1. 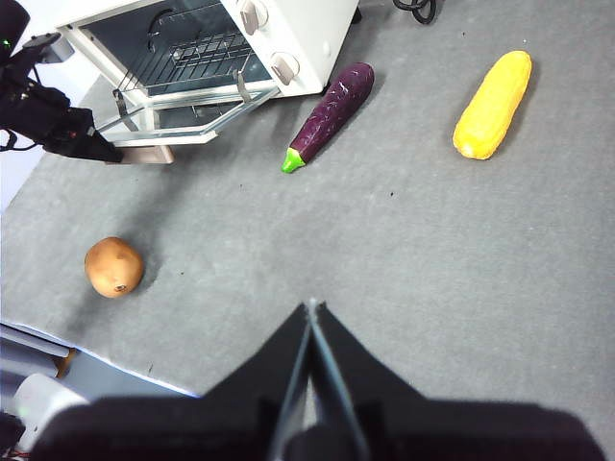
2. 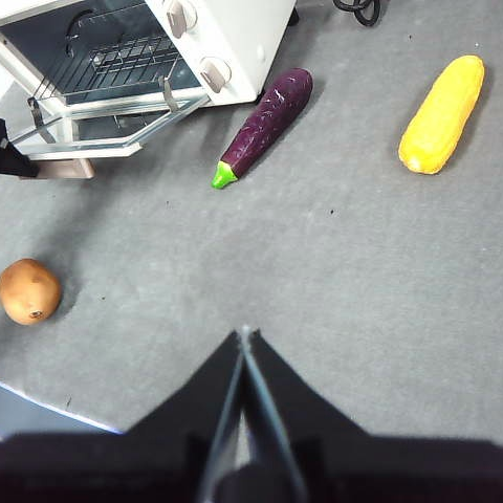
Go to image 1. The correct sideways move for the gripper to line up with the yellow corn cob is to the right.
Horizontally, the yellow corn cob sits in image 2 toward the right.
